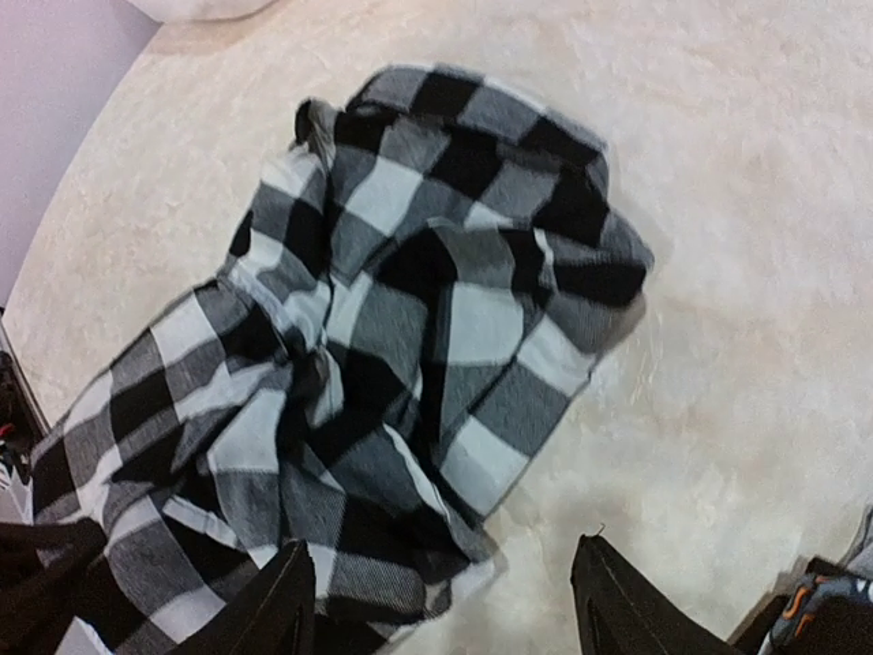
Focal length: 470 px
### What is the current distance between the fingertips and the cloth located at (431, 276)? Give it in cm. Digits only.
15.3

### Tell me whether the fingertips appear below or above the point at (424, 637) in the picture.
above

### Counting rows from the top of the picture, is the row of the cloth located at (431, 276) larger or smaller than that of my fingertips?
smaller

